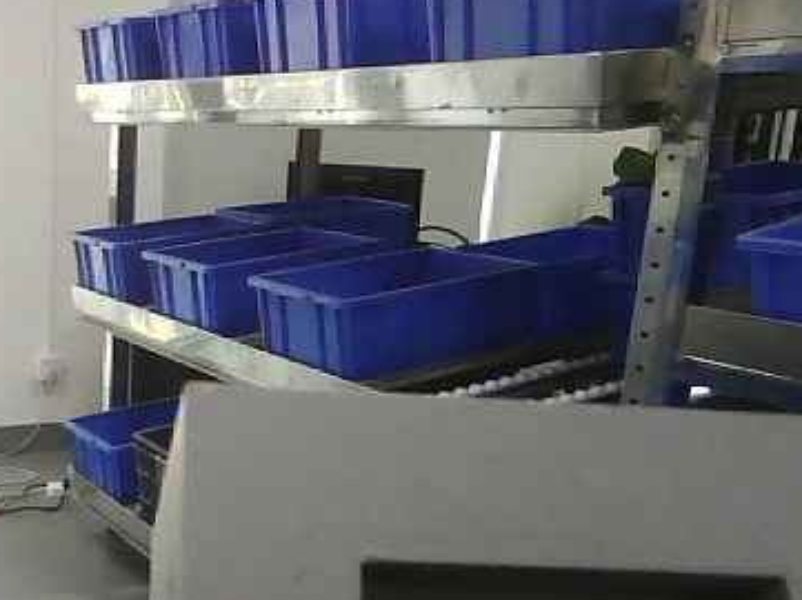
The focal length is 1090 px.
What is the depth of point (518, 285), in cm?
211.3
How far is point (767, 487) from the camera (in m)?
0.119
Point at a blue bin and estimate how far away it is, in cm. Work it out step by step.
Location: (385, 314)
Opposite edges: (266, 335), (520, 292)
Apparent size = √((520 − 266)² + (335 − 292)²) = 258 px
Real size ≈ 49.7 cm
Depth = focal length × real size / apparent size = 1090 × 49.7 / 258 = 210.0 cm
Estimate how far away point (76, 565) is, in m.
3.067
